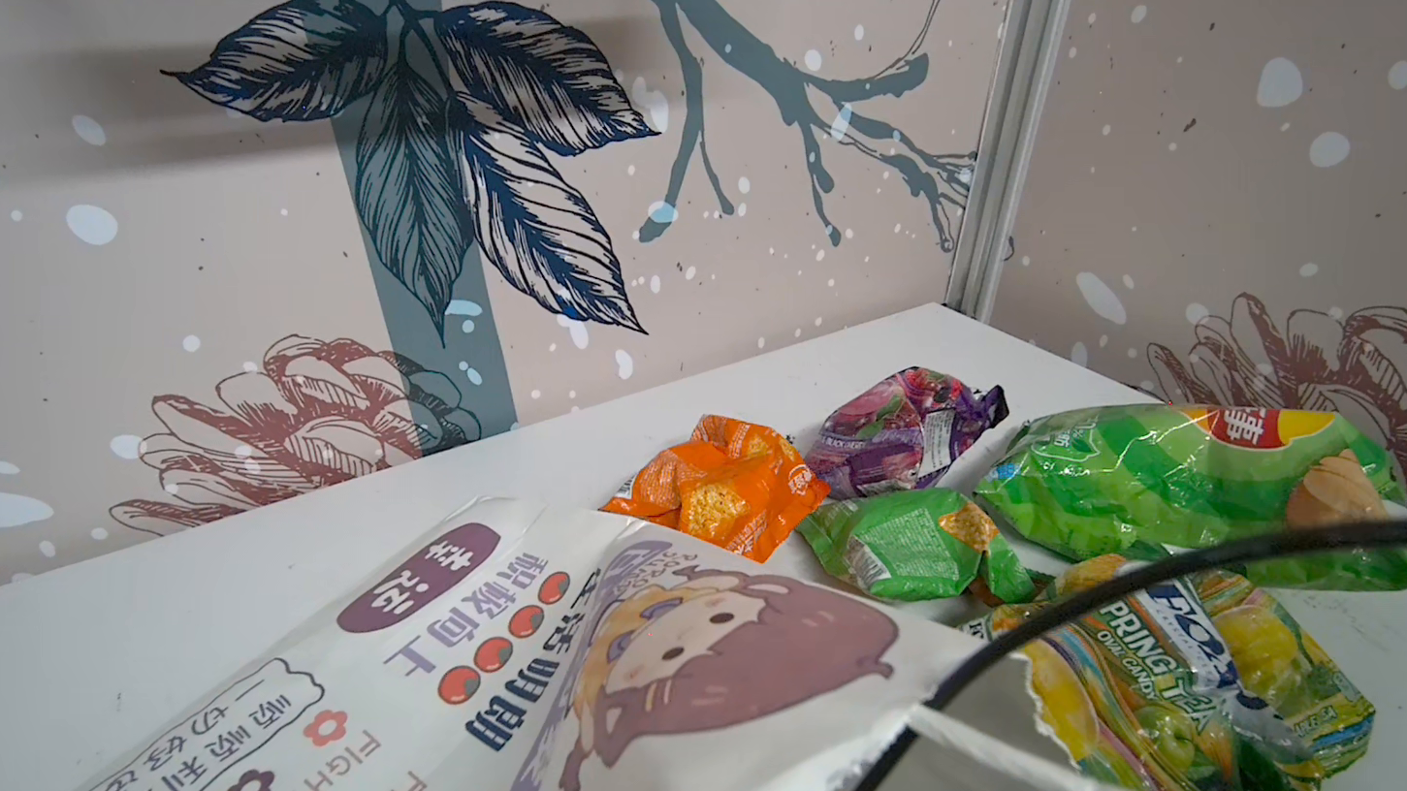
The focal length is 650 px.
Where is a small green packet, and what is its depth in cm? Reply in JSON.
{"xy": [903, 545], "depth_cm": 38.9}
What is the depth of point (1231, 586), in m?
0.32
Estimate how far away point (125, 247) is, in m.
0.42
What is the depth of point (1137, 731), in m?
0.26
